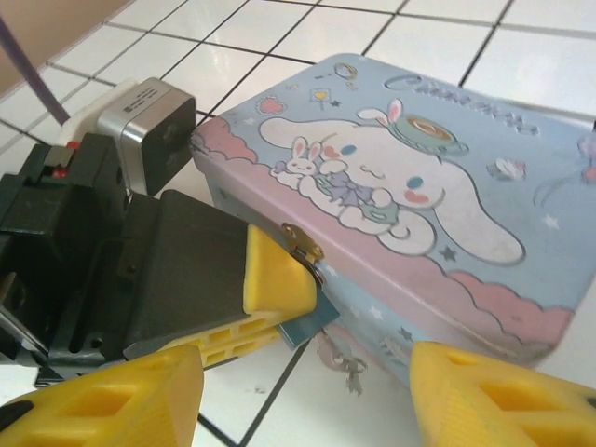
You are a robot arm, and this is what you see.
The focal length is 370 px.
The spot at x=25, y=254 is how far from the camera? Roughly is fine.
~4 in.

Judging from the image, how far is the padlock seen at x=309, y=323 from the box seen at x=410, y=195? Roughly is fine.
~3 in.

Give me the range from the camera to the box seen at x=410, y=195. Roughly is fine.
~6 in.

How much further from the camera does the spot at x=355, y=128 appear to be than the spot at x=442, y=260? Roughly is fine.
~2 in.

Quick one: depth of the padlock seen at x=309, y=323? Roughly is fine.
~6 in.

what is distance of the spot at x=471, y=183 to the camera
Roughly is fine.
~6 in.

